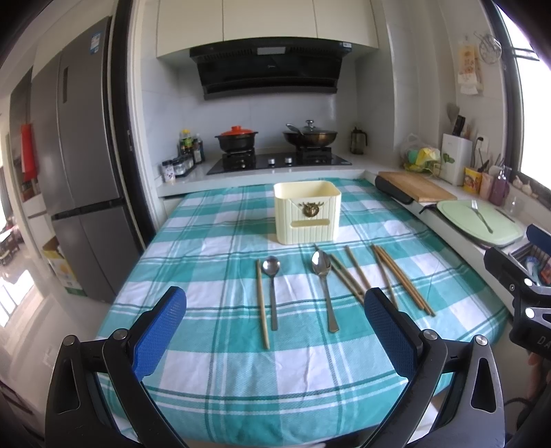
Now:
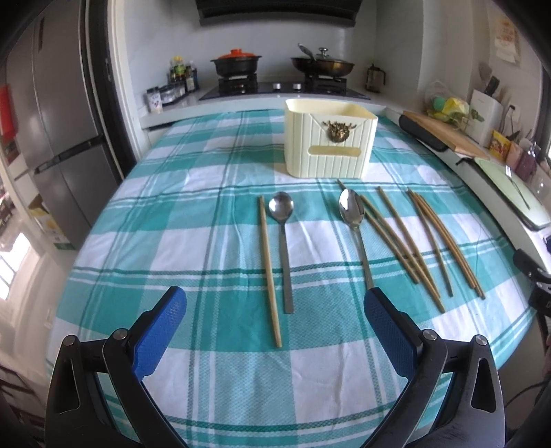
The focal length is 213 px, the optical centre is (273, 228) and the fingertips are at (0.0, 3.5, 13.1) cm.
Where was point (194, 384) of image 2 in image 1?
[212, 373]
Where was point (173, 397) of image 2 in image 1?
[197, 382]
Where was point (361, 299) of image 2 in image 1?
[323, 321]
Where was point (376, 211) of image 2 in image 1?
[340, 264]
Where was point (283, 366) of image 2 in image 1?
[270, 360]
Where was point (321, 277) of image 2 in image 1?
[296, 309]
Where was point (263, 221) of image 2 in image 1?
[259, 276]
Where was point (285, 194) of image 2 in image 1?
[274, 257]
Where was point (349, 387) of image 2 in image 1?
[312, 373]
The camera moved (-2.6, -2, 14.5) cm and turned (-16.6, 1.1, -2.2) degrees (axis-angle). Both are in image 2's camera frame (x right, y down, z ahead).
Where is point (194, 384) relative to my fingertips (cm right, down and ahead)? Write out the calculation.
Same point in image 1: (212, 373)
Lens distortion: large, but it mostly cancels out here
Without the rotation = (212, 373) rotated by (16.6, -1.1, 2.2) degrees = (212, 294)
Shift in y = 294 − 384 = -90 px
Pixels from centre = 294 − 228 = 66 px
Depth = (focal length × move down − pixels from centre × move ahead) ÷ shift = (213 × (-2) − 66 × 14.5) ÷ (-90) = (-426 − 957) ÷ (-90) = -1383 ÷ (-90) = 15.4 cm
Right of the camera ≈ -7.6 cm
Down from the camera ≈ 15.1 cm
From the fingertips = (right, down, depth) − fingertips = (-7.6, 15.1, 15.4) − (0.0, 3.5, 13.1) = (-7.6, 11.6, 2.3) cm
Between the fingers? no
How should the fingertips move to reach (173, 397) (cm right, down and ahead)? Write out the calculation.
Same point in image 1: (197, 382)
Lens distortion: too large to triangulate
Estimated depth ≈ 13.7 cm
Right of the camera ≈ -9.5 cm
Down from the camera ≈ 16.1 cm
From the fingertips = (right, down, depth) − fingertips = (-9.5, 16.1, 13.7) − (0.0, 3.5, 13.1) = (-9.5, 12.6, 0.6) cm
Between the fingers? no
